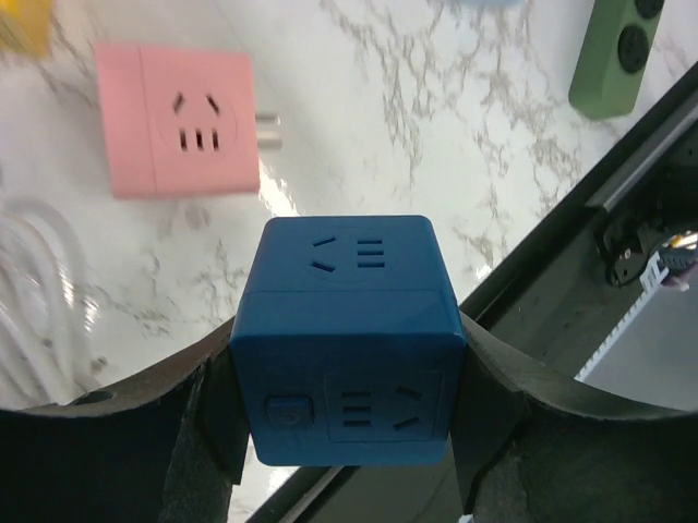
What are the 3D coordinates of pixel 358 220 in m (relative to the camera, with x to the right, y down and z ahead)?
(0.001, -0.015, 0.148)

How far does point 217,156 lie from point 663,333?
0.500 meters

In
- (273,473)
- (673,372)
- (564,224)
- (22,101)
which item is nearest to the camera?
(22,101)

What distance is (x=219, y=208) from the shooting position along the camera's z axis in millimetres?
239

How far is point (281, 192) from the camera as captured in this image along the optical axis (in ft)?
0.831

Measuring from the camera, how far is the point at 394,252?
13.1 centimetres

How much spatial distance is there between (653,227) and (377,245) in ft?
1.282

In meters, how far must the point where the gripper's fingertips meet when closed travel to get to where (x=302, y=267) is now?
0.034

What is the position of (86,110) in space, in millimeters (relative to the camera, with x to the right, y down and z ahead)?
(-130, -74, 204)

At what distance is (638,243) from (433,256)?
1.193ft

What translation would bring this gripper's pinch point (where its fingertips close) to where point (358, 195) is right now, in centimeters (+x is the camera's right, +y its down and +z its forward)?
(0.4, -6.2, 12.7)

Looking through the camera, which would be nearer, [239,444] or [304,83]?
[239,444]

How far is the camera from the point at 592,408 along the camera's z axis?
0.211 ft

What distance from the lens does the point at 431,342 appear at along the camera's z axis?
4.09 inches

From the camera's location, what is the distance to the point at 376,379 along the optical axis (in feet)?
0.358

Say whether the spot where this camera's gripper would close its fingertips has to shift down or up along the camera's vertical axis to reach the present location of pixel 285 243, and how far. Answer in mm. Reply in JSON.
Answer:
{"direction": "up", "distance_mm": 25}

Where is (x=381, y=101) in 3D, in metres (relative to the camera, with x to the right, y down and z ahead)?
(0.017, -0.104, 0.274)

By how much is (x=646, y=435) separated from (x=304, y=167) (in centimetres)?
23.4

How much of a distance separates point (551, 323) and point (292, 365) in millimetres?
328

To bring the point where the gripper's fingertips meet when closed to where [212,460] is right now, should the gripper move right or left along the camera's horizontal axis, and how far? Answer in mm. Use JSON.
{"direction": "left", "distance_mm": 30}

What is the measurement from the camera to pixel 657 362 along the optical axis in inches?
18.25

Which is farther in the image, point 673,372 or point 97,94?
point 673,372

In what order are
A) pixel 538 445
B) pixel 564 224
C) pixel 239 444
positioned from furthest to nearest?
pixel 564 224 → pixel 239 444 → pixel 538 445

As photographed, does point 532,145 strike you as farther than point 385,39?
Yes

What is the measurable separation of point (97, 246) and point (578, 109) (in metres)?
0.365

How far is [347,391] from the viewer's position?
0.111 meters

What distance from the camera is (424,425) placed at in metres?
0.119
